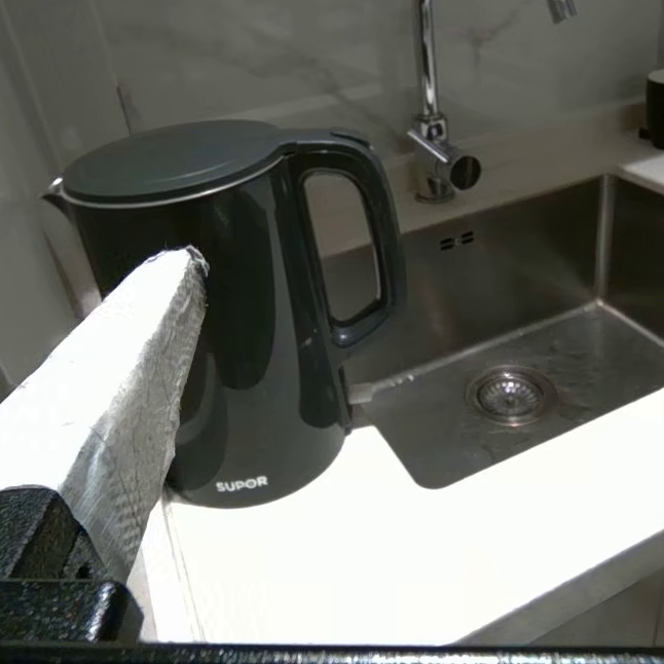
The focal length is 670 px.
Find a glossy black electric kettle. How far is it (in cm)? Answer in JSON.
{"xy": [233, 315], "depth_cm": 37.3}
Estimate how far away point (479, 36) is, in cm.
84.2
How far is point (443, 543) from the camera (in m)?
0.407
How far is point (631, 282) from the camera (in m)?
0.930
